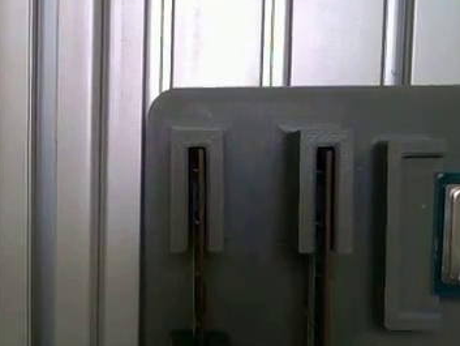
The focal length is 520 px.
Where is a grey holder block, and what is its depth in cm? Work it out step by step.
Position in the image: (412, 162)
Opposite edges: (411, 137), (411, 329)
Size in the image = 329 - 137 = 192 px
Physical size ≈ 5.8 cm
Distance = focal length × physical size / size in the image = 520 × 5.8 / 192 = 15.7 cm
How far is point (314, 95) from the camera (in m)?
0.163
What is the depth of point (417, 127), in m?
0.160
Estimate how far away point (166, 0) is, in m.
0.172
